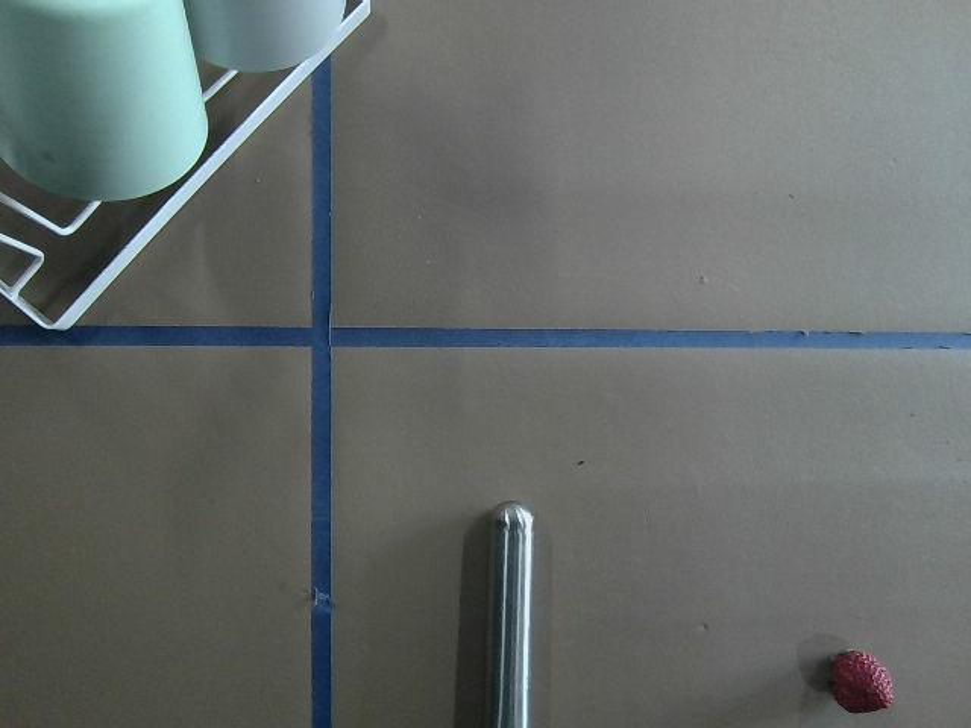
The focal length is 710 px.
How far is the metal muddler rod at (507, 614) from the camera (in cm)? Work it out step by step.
Real span ≈ 2.0 cm
Opposite edges: (490, 614), (529, 615)
Apparent span = √((529 - 490)² + (615 - 614)²) = 39 px
Distance = focal length · real span / apparent span = 710 · 2.0 / 39 = 36.4 cm
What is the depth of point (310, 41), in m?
0.27
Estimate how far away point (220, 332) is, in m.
0.35
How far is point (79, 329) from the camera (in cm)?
34.3
